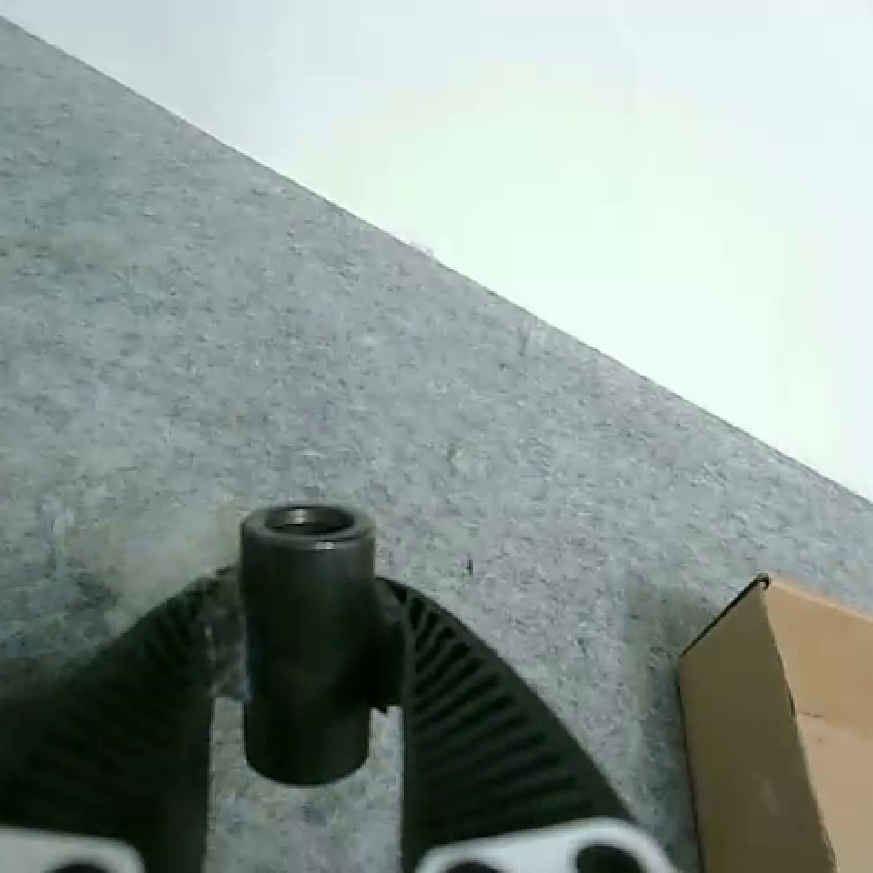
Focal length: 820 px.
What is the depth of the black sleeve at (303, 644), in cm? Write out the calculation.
True span ≈ 2.1 cm
Edge pixels: (247, 647), (394, 640)
Span in pixels = √((394 − 247)² + (647 − 640)²) = 147 px
Distance from the camera = focal length × true span / span in pixels = 820 × 2.1 / 147 = 11.7 cm
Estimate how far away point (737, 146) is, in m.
0.38
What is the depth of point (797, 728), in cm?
21.5
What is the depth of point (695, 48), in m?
0.37
